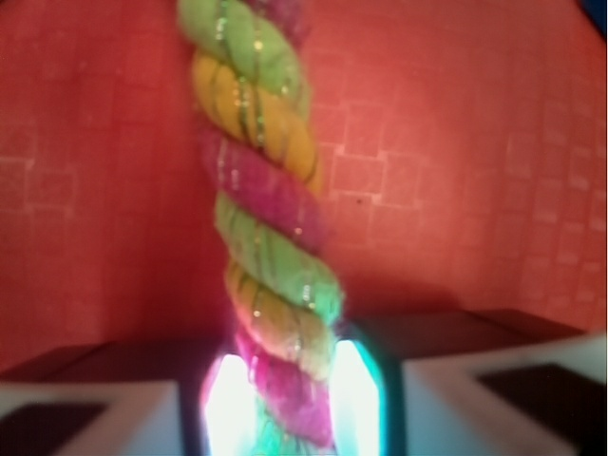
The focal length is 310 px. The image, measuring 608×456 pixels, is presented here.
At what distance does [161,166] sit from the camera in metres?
0.065

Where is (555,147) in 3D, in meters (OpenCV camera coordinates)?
(0.065, -0.021, 0.071)

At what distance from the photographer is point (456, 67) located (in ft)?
0.220

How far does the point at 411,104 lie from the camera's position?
68 millimetres

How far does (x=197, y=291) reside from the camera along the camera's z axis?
69mm

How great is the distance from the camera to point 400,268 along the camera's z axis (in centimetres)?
7.3

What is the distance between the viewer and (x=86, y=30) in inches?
2.37

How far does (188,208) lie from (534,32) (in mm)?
90

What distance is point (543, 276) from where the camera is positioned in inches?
2.98

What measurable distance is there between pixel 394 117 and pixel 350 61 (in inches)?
0.60

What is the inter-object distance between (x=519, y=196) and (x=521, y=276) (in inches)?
0.80

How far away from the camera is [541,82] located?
0.225ft

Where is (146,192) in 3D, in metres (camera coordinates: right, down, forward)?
(-0.030, -0.008, 0.065)

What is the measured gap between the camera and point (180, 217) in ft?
0.217

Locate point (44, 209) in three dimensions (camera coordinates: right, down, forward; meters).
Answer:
(-0.053, -0.005, 0.064)

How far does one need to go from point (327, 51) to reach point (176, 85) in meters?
0.032

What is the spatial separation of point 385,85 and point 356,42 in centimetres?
1.1
